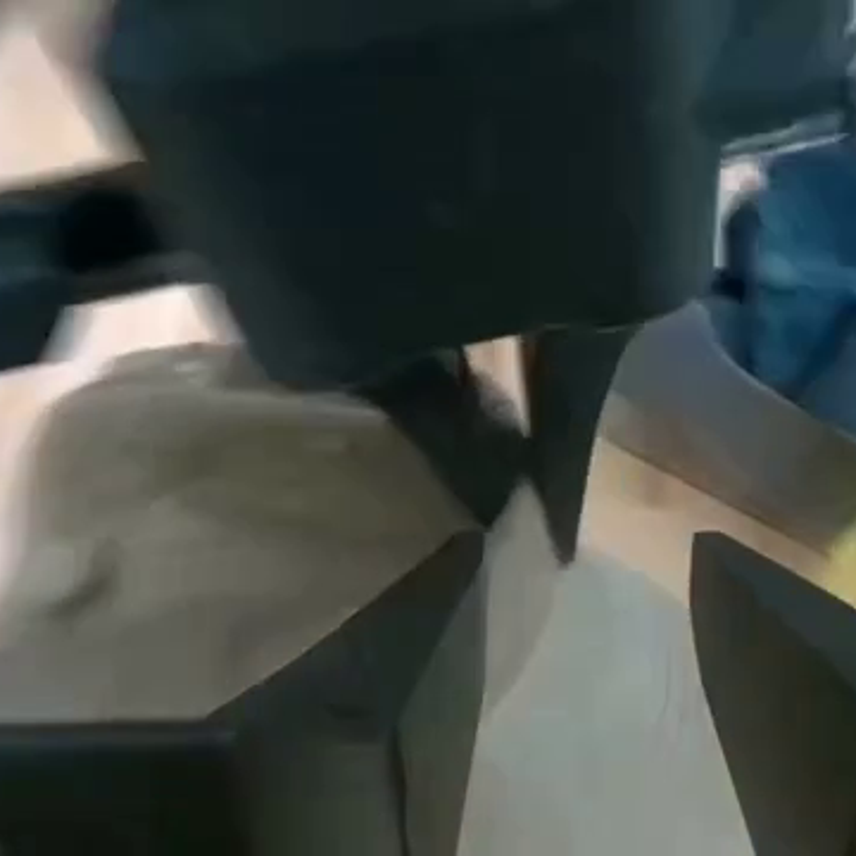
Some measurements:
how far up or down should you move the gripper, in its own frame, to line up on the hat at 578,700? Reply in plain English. In gripper coordinates, the vertical correction needed to align with the hat at 578,700 is 142 mm down.
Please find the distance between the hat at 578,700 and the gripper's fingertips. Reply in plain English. The hat at 578,700 lies roughly 201 mm from the fingertips.
